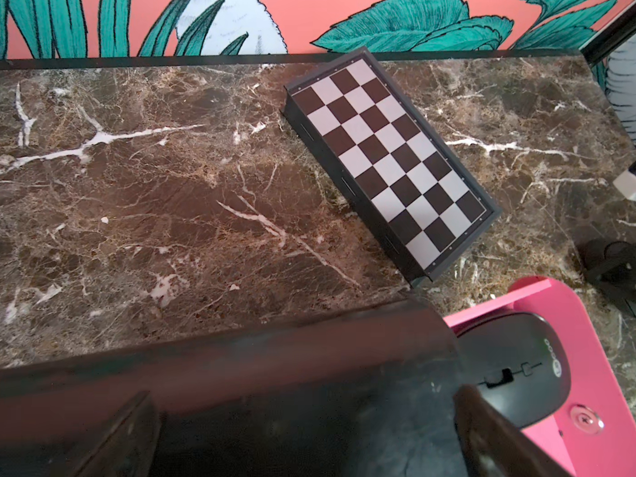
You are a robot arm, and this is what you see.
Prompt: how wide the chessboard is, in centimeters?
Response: Roughly 13 cm.

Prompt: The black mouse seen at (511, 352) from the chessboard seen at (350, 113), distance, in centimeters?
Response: Roughly 26 cm.

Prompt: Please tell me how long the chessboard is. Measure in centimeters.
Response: Roughly 24 cm.

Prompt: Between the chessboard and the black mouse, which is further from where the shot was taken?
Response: The chessboard.

